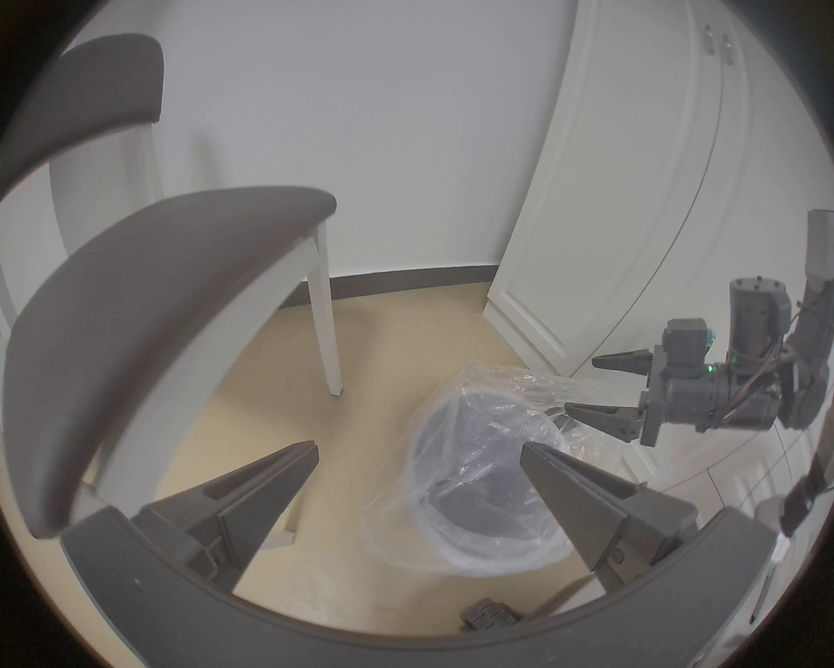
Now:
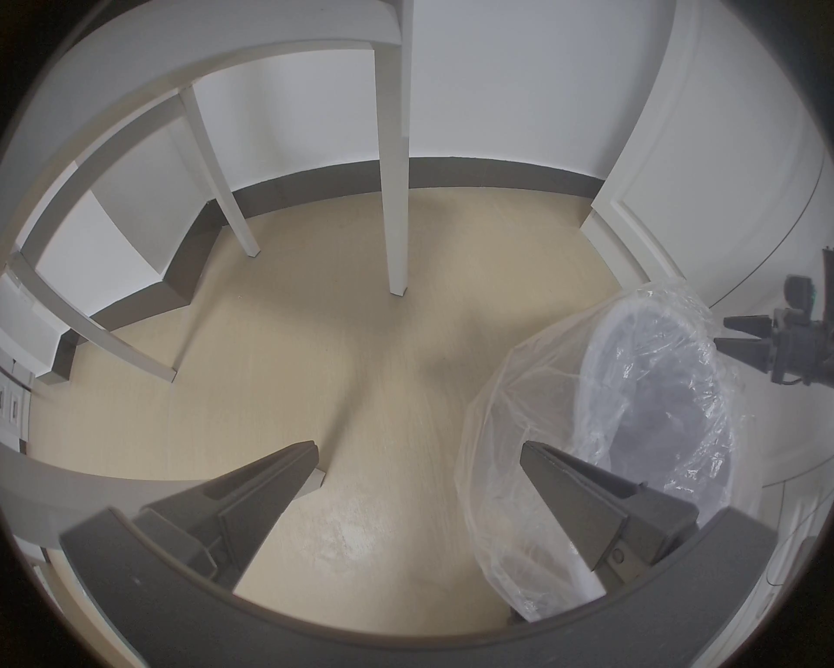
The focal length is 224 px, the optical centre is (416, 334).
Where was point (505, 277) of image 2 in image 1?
[418, 370]
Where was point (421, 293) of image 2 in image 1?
[353, 391]
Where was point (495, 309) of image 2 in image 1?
[410, 397]
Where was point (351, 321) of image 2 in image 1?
[302, 418]
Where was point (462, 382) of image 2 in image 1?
[388, 455]
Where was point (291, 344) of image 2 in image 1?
[257, 438]
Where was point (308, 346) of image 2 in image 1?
[271, 439]
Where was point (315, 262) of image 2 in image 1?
[269, 370]
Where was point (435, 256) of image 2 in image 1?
[363, 360]
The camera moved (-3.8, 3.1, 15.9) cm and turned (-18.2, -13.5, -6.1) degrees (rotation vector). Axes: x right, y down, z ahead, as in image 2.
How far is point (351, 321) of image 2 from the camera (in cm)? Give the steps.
Match in image 1: (302, 418)
Lens distortion: too large to triangulate
Depth by eye ~ 38.0 cm
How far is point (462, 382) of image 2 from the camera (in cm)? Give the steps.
Match in image 1: (388, 455)
Lens distortion: too large to triangulate
Depth by eye ~ 34.2 cm
